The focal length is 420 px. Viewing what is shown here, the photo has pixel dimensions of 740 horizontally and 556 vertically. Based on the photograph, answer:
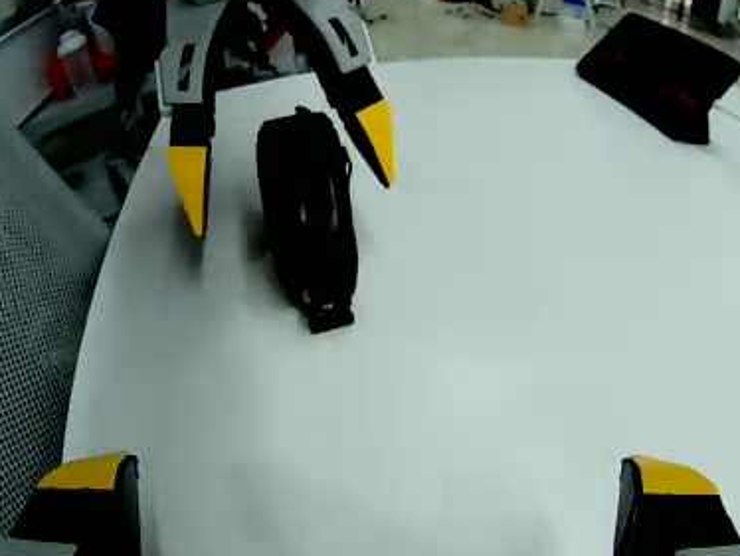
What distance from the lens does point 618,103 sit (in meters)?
0.433

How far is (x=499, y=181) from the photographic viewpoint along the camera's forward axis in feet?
1.006

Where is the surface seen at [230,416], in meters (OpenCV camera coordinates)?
(-0.066, 0.066, 0.184)

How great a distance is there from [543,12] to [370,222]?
4156 mm

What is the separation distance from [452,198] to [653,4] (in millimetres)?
5726

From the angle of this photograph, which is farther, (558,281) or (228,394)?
(558,281)

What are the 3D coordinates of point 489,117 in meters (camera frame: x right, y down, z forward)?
(0.120, -0.160, 0.386)

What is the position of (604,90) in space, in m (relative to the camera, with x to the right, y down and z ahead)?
(0.314, -0.248, 0.456)

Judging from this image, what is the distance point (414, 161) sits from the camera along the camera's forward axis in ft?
1.082

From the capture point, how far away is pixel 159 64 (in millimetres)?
183

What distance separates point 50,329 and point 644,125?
602 mm

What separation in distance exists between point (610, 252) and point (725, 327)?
99mm

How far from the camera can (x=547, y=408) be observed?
0.180 m

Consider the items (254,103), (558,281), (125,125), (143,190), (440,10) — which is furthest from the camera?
(440,10)

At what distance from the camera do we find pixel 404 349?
208 millimetres

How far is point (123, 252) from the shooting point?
0.272 m

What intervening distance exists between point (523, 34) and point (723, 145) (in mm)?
3189

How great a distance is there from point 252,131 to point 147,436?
314 millimetres

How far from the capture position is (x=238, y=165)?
34.2cm

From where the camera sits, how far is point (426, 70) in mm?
491

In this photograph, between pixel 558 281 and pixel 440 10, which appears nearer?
pixel 558 281

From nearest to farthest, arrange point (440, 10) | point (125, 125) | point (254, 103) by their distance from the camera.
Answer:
point (254, 103) → point (125, 125) → point (440, 10)

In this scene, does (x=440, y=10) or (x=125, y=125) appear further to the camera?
(x=440, y=10)
